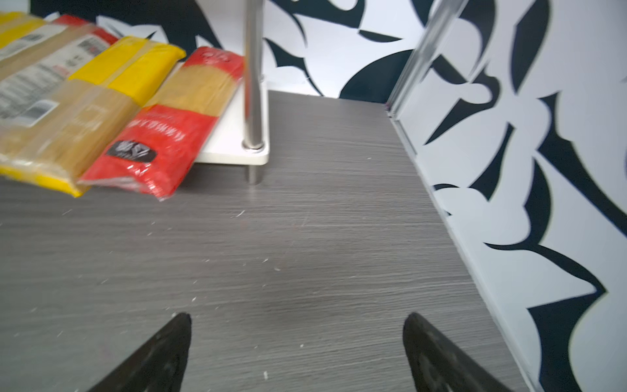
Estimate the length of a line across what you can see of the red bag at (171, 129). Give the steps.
Real size ≈ 8.3 cm
Edge pixels: (145, 106), (198, 153)
Apparent size = sqrt((198 - 145)^2 + (153 - 106)^2) = 71 px
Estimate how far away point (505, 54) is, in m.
0.344
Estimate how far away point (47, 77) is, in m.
0.251
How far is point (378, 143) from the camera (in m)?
0.456
